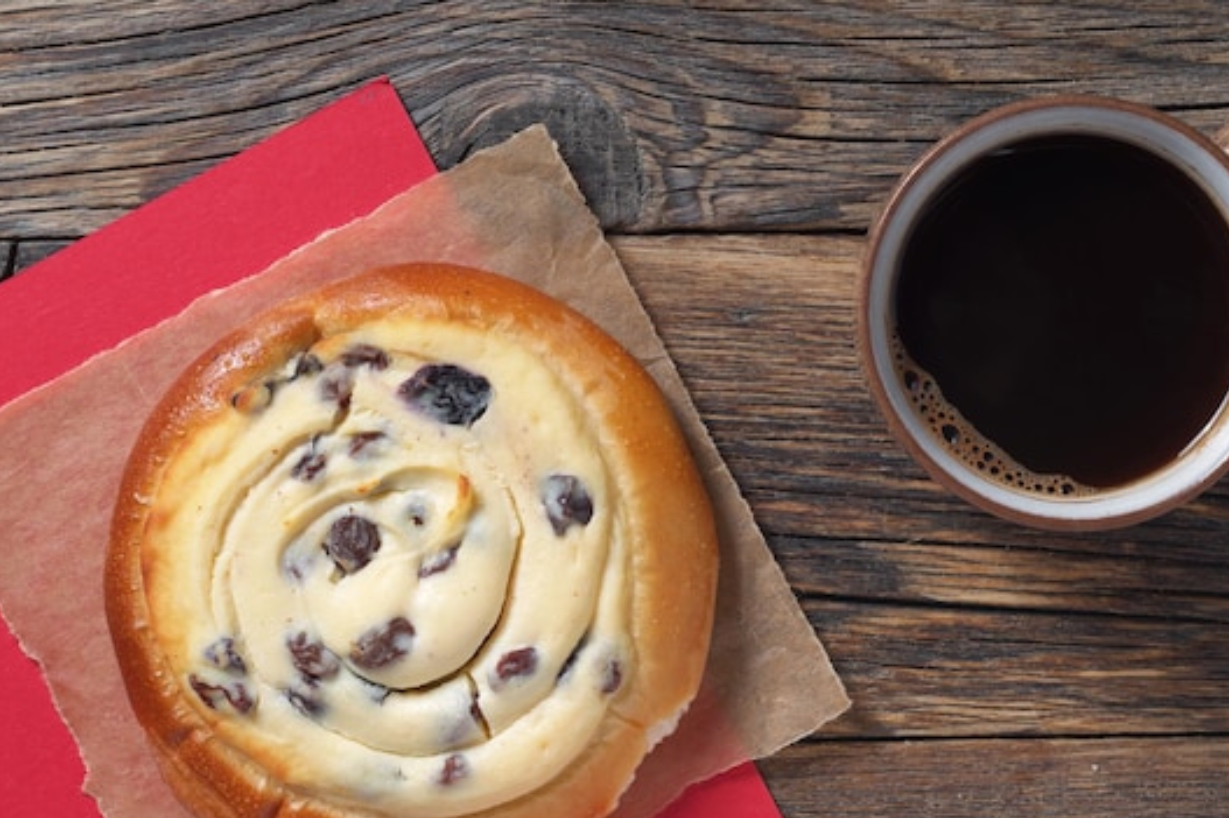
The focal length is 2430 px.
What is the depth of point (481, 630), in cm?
45.9
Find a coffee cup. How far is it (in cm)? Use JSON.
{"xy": [1083, 304], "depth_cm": 46.6}
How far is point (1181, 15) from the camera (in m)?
0.501
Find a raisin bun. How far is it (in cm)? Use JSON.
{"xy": [409, 583], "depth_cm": 45.7}
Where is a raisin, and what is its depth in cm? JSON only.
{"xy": [448, 395], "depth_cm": 46.3}
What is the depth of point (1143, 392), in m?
0.468
